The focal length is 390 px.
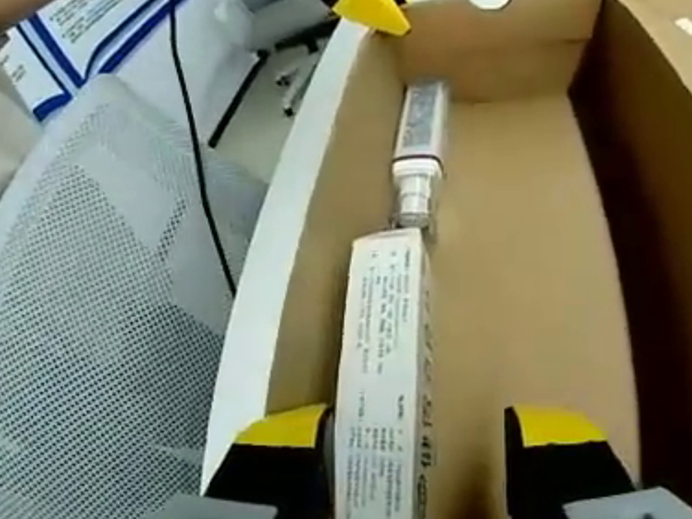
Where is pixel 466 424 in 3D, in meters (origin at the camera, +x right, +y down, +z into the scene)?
(0.052, 0.076, 0.158)

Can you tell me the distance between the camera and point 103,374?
0.21 metres

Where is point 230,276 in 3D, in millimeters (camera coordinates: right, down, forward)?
(-86, 13, 280)

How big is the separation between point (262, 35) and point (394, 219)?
5.600 ft

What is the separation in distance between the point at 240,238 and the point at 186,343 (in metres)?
0.09

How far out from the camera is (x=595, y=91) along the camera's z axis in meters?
0.20

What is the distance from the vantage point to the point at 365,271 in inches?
5.72

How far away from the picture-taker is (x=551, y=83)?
224 mm

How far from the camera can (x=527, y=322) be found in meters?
0.17

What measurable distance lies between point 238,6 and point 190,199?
1774 millimetres

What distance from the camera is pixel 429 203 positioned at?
0.20 metres

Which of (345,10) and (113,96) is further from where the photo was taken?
(113,96)

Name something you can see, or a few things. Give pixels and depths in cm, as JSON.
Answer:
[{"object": "long white printed carton", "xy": [385, 387], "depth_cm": 12.0}, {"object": "white tube", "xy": [416, 146], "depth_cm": 21.5}, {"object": "open brown cardboard shoe box", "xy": [691, 247], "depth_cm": 10.9}]

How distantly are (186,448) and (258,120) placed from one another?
1843 millimetres

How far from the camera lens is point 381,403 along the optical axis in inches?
4.65

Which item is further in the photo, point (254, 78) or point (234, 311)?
point (254, 78)

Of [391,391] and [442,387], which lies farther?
[442,387]

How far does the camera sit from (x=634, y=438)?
0.395 ft
